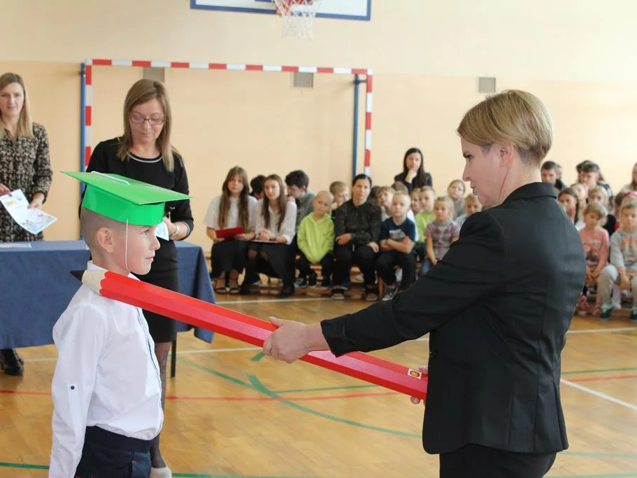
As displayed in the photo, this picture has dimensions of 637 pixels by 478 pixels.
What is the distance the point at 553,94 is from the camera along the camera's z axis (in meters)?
12.1

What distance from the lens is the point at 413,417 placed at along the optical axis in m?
4.45

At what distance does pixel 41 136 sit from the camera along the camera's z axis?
206 inches

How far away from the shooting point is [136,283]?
215cm

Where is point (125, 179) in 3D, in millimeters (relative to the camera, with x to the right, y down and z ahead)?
(-572, -176, 2397)

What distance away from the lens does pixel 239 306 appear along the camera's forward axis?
305 inches

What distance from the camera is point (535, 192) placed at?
6.01 ft

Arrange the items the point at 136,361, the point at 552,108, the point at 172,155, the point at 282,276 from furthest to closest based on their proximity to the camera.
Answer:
1. the point at 552,108
2. the point at 282,276
3. the point at 172,155
4. the point at 136,361

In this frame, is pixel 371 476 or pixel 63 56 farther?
pixel 63 56

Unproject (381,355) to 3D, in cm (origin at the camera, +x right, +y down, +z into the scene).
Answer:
(46, 85, 591)

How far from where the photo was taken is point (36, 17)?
999 centimetres

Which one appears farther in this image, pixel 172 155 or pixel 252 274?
pixel 252 274

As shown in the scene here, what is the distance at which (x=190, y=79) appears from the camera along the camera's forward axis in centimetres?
1059

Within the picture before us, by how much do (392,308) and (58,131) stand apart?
9.06 metres

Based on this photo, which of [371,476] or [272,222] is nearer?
[371,476]

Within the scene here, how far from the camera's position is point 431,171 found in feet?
38.4

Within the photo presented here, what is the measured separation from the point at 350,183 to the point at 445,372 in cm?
966

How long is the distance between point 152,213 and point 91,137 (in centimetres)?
830

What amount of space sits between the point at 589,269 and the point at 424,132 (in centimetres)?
425

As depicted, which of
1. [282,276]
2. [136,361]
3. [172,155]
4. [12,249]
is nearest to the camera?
[136,361]

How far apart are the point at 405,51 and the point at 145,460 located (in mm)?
9935

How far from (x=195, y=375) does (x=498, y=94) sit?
3771 mm

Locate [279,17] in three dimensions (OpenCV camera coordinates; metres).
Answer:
(-0.52, -2.97, 10.86)
